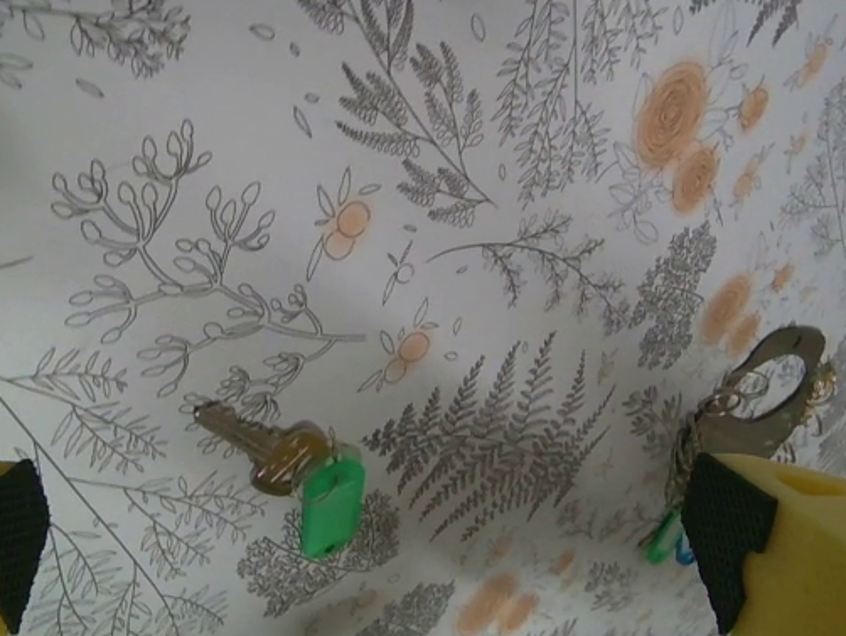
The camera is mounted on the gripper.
Operator: Please tell me the depth of the green key @ [332, 490] as seen from the camera. (in cm) Tell me briefly.
Robot: Its depth is about 21.7 cm.
Operator: If the end effector should aim straight at the green key @ [332, 490], what in-plane move is needed (cm)? Tell me briefly.
Robot: I'd say 0.8 cm left and 9.5 cm down.
Operator: Are the gripper fingertips closer than 7 cm to the metal key @ [280, 452]? Yes or no?
Robot: No
